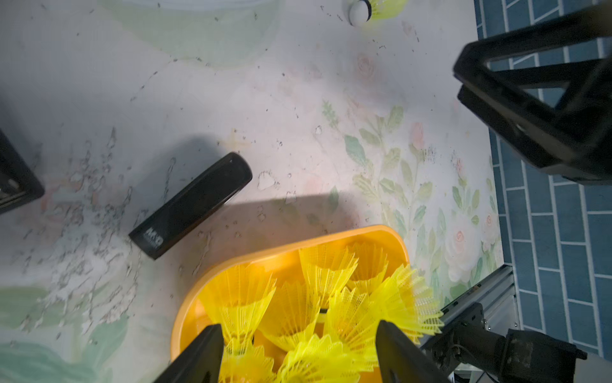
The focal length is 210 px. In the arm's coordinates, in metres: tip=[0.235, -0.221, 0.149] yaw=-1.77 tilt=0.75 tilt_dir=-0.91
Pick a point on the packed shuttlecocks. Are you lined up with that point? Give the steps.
Packed shuttlecocks: pixel (291, 308)
Going straight down, the gripper lands at: (227, 268)
Error right in the picture ≈ 0.064 m
Error up in the picture ≈ -0.043 m
Picture right, in the arm's axes = (cos(yaw), sin(yaw)) = (cos(-1.77), sin(-1.77)) = (-0.198, -0.980)
Picture up, in the arm's axes = (-sin(yaw), cos(yaw)) = (0.980, -0.198)
Move = error right × picture right + error up × picture up = 0.064 × (-0.198, -0.980) + (-0.043) × (0.980, -0.198) = (-0.055, -0.054) m
Target = tip + move = (0.235, -0.221) + (-0.055, -0.054) = (0.180, -0.275) m
Length of the move = √((-0.055)² + (-0.054)²) = 0.077 m
Lined up (within 0.02 m)? 0.077 ≥ 0.02, so no
